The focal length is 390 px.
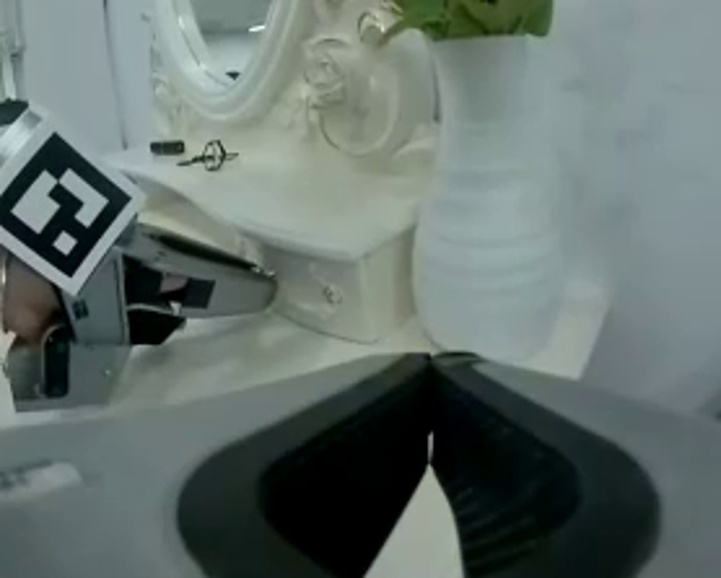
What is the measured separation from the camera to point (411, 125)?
0.306 meters

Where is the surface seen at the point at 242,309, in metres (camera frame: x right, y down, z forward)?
(-0.080, 0.016, 0.278)

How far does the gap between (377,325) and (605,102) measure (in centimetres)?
22.7

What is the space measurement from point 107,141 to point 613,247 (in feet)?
4.428

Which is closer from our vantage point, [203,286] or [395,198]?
[203,286]

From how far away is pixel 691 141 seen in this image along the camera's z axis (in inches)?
7.41

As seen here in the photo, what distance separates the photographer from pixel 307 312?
309mm

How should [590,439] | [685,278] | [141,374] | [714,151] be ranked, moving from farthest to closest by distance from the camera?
[141,374] > [685,278] > [714,151] > [590,439]

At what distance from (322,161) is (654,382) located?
15.08 inches

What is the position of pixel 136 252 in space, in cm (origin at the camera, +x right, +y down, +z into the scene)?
(-12.8, -1.4, 21.8)

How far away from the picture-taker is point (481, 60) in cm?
16.7

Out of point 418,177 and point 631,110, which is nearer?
point 631,110

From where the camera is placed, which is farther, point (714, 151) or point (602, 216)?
point (602, 216)

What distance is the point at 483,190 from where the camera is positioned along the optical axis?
20.0 cm

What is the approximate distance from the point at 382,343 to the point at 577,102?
0.742 ft

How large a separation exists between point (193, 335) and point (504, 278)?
24.8 centimetres

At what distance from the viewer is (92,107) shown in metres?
1.017

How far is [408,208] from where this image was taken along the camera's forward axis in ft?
0.918

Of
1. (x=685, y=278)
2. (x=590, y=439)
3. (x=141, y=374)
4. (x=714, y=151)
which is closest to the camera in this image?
(x=590, y=439)

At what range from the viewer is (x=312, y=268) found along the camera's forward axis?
0.276 m

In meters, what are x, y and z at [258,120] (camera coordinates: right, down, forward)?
(-0.137, -0.205, 0.466)

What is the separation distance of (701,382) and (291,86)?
1.616 ft

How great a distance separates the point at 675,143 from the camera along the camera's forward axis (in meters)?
0.196
